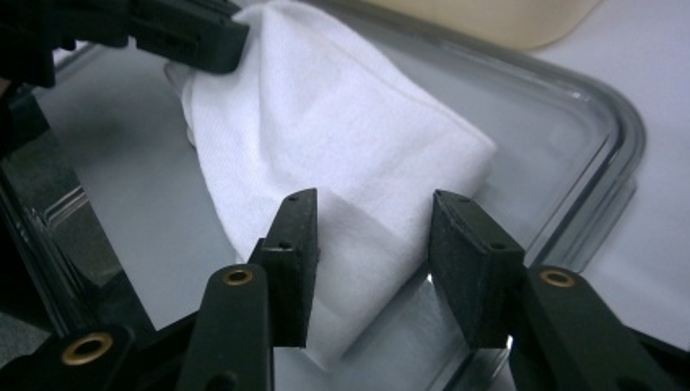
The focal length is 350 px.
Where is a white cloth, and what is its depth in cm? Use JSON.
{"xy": [318, 119], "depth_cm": 10.6}
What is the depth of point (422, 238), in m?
0.09
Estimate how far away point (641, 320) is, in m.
0.10
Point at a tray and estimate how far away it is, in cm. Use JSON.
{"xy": [108, 207], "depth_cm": 16.3}
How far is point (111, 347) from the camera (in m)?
0.06
